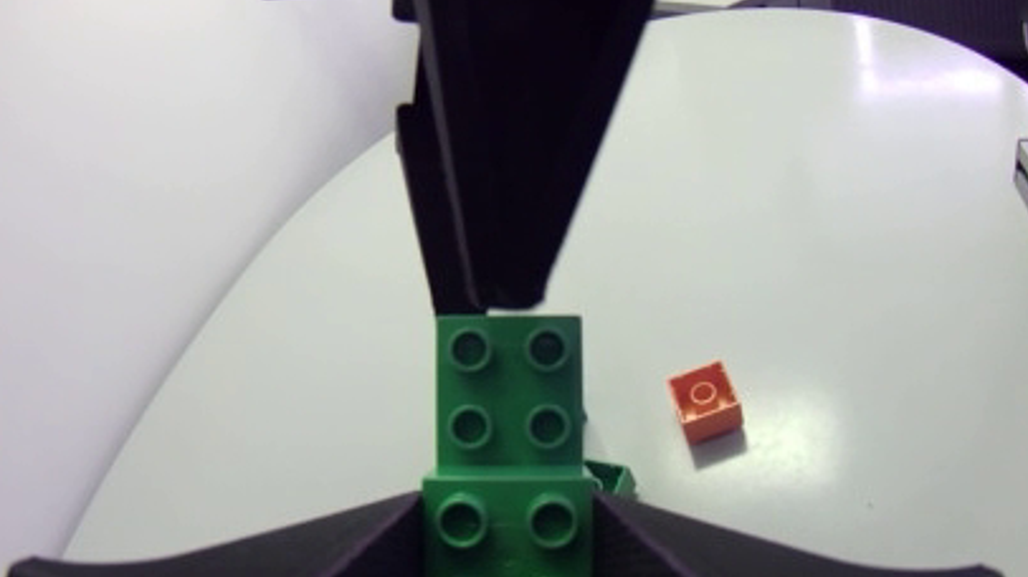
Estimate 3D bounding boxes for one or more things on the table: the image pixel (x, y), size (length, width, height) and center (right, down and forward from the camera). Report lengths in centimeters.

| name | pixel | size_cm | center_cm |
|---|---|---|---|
| orange toy brick | [707, 406] | [3.4, 3.2, 2.4] | [10.0, 5.9, 28.0] |

